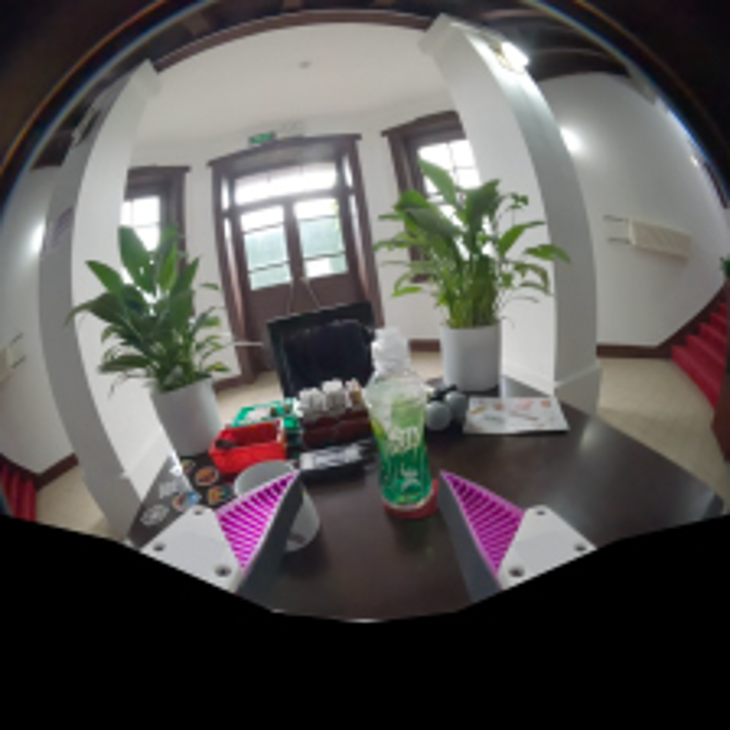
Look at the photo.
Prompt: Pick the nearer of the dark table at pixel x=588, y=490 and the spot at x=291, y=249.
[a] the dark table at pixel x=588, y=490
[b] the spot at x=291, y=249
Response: [a]

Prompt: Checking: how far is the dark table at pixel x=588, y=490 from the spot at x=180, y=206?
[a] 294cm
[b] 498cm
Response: [b]

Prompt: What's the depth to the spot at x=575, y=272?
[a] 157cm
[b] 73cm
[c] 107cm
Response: [c]

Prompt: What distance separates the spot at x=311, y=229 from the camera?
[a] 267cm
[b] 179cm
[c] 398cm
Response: [c]

